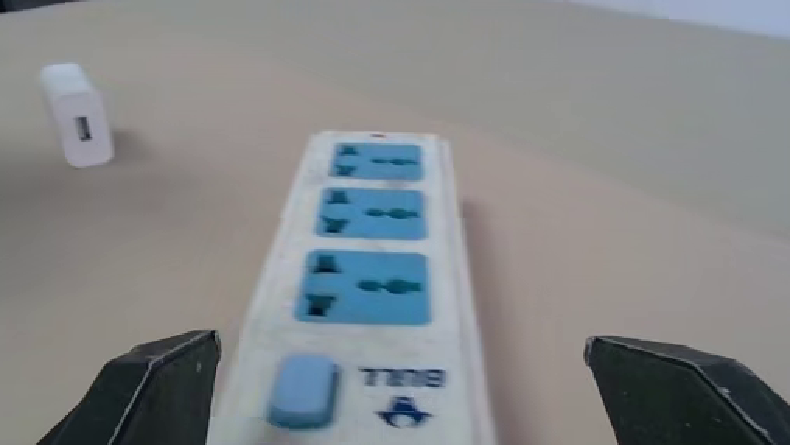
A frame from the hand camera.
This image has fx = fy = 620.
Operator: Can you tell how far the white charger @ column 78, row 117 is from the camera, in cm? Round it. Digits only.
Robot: 29
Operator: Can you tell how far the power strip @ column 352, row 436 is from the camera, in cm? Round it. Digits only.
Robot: 12
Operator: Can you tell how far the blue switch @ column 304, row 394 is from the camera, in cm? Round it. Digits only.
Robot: 13
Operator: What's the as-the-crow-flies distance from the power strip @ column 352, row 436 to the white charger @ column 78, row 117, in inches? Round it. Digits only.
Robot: 10
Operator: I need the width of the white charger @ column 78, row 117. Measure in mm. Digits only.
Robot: 23
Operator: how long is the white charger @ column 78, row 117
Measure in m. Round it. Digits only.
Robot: 0.05
